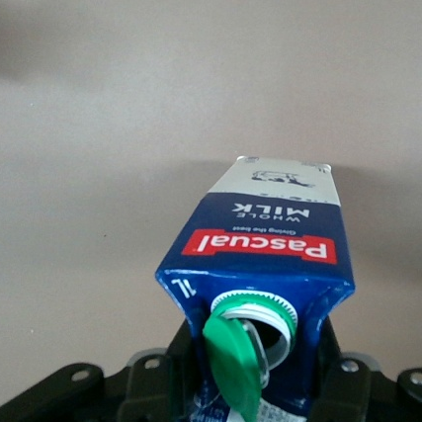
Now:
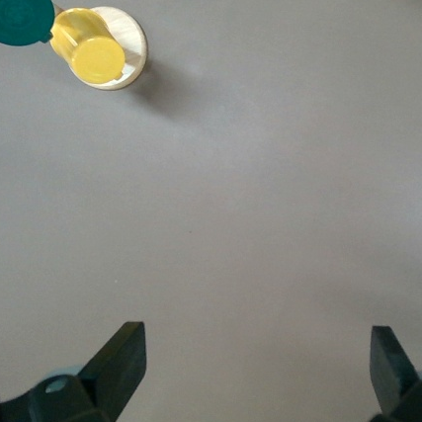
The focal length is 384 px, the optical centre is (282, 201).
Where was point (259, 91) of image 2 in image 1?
out of view
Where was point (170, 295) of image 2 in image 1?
[109, 328]
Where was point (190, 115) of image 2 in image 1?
[42, 65]
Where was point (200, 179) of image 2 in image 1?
[90, 157]
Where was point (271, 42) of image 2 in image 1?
out of view
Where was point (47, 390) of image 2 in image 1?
on the gripper
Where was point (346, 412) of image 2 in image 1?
hidden
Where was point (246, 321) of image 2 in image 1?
hidden
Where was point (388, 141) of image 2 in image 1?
[349, 11]
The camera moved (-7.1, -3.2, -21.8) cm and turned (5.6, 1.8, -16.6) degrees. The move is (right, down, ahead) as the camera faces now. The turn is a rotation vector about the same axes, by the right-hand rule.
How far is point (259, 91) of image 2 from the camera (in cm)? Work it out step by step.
Match in image 1: out of view, so can't triangulate
Depth by eye ≈ 62.7 cm
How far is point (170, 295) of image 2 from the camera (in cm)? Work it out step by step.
Match in image 1: (109, 328)
Lens distortion: small
Without the rotation = (109, 328) rotated by (-5.6, -1.8, 16.6) degrees = (52, 313)
Disparity in x = 52 − 170 = -118 px
Pixels from centre = 52 − 282 = -230 px
Depth = (focal length × move right − pixels from centre × move ahead) / disparity = (384 × (-7.1) − (-230) × (-21.8)) / (-118) = (-2726.4 − 5014) / (-118) = -7740.4 / (-118) = 65.6 cm
